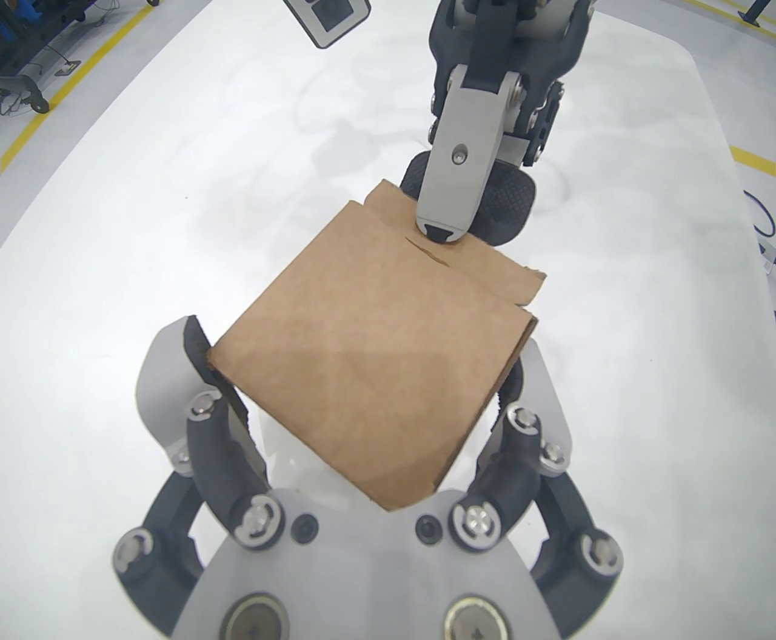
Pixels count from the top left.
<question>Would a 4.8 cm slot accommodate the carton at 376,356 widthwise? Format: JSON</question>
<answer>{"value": false}</answer>
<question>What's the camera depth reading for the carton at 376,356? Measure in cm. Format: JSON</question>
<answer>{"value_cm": 9.6}</answer>
